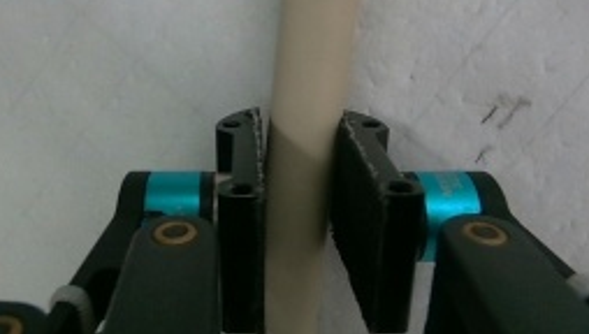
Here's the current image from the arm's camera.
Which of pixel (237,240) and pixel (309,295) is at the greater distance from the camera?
Pixel (309,295)
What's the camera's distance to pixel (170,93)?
115mm
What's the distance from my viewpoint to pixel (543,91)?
103mm
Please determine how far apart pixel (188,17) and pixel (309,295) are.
67mm
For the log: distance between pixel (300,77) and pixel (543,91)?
49mm
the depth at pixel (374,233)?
74mm
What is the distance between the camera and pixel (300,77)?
91mm
